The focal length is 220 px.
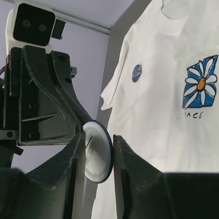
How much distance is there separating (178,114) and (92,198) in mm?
427

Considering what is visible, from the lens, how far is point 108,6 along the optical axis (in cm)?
74.1

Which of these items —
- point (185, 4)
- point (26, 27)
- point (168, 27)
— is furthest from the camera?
point (168, 27)

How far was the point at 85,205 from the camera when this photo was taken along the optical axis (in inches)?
27.26

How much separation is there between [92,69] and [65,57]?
0.61 meters

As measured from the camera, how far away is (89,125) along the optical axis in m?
0.15

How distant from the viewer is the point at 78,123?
0.16 m

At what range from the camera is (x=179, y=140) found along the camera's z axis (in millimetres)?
338

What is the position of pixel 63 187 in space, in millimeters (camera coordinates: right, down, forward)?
(-13, 23, 61)

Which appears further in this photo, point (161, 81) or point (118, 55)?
point (118, 55)

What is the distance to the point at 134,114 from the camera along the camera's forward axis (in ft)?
1.62

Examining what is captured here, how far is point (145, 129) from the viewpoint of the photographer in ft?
1.45

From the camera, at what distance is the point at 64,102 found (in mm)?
175

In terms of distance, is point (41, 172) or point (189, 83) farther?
point (189, 83)

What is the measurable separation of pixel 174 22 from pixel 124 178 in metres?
0.41

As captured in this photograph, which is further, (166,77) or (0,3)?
(0,3)

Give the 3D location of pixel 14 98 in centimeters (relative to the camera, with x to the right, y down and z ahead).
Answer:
(-10.0, -1.1, 22.1)

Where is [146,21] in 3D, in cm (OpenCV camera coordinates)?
(9.0, -21.2, 52.6)

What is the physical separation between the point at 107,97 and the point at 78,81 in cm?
20.6

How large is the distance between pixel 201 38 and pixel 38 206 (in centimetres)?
34.5

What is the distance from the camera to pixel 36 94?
0.21 meters

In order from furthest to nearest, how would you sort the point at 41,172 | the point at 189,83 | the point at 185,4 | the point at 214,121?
the point at 185,4 > the point at 189,83 > the point at 214,121 > the point at 41,172

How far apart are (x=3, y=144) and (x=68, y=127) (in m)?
0.17
